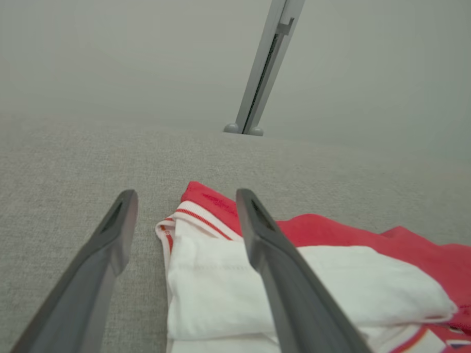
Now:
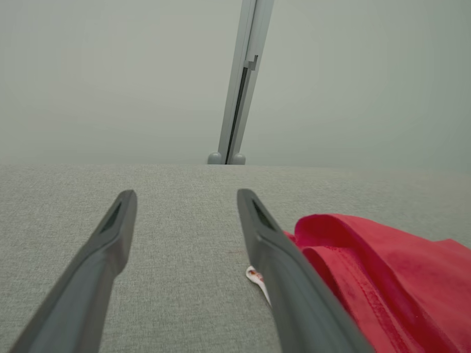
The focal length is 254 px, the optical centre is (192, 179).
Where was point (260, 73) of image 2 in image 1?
[293, 38]
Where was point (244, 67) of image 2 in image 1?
[276, 33]
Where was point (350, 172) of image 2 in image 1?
[385, 156]
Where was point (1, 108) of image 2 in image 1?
[7, 52]
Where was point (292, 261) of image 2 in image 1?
on the gripper
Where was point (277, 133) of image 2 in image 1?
[300, 108]
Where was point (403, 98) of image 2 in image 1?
[438, 84]
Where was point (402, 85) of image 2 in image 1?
[439, 70]
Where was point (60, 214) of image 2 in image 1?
[79, 171]
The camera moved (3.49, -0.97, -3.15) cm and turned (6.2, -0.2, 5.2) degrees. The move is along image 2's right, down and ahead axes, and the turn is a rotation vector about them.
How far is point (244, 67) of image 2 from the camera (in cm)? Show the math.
Match in image 1: (276, 33)
Lens distortion: small
Without the rotation = (276, 33) rotated by (-6.2, 0.2, -5.2) degrees = (261, 61)
Shift in x = 261 - 244 = 17 px
Pixels from centre = 261 - 192 = 69 px
Depth = (focal length · move right - pixels from centre · move ahead) / shift = (254 · 3.49 - 69 · (-3.15)) / 17 = (886.46 - (-217.35)) / 17 = 1103.81 / 17 = 64.9 cm
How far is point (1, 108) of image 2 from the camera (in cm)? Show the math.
Match in image 1: (7, 52)
Lens distortion: too large to triangulate
Depth by eye ≈ 60.1 cm
